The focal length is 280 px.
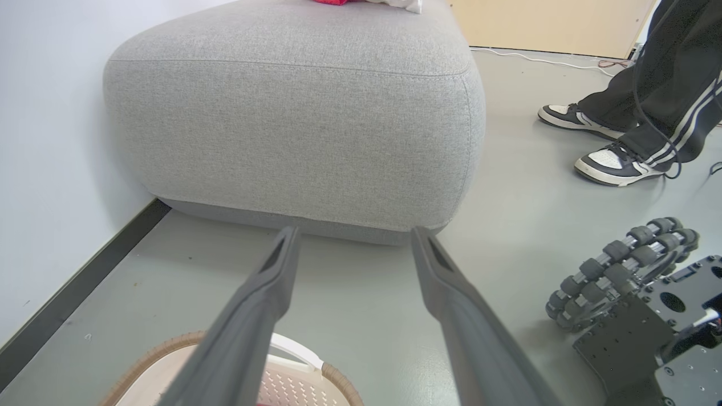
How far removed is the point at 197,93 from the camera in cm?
34.2

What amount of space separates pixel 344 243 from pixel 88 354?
42.1 centimetres

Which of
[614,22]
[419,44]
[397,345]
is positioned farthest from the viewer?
[614,22]

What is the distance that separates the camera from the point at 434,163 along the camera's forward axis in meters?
0.34

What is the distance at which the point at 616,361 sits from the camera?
30.7 cm

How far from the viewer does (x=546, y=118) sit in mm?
922

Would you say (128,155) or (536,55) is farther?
(536,55)

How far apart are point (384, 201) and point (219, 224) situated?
389mm

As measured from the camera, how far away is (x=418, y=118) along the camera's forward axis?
1.021 feet

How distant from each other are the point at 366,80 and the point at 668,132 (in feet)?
2.49

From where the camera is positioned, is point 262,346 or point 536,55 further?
point 536,55

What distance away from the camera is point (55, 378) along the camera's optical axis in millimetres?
366

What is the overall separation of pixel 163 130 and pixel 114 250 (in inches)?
11.40

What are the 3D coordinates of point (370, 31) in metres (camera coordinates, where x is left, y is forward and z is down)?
(-0.012, 0.331, -0.205)

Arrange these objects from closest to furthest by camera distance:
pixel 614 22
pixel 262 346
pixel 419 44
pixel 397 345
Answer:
pixel 262 346, pixel 419 44, pixel 397 345, pixel 614 22

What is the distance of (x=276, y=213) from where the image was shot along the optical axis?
0.45 meters

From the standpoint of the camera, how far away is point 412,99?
305mm

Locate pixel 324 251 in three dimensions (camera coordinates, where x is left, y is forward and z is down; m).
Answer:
(0.068, 0.536, 0.092)

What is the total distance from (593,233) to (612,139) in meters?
0.49

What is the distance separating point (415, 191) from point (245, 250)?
354mm

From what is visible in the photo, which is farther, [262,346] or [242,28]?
[242,28]

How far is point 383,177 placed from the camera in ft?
1.16

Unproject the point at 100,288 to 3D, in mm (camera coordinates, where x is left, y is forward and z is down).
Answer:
(451, 475, 148)
